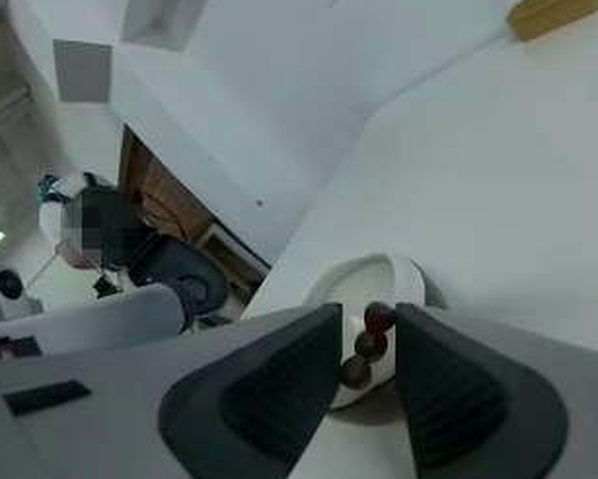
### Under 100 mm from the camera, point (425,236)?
no

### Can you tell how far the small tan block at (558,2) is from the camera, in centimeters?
22.2 cm

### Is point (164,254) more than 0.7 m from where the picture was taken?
yes

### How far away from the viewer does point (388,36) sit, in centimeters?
52.4 cm

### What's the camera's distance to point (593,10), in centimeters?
19.4 cm

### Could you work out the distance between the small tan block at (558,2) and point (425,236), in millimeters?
409 mm

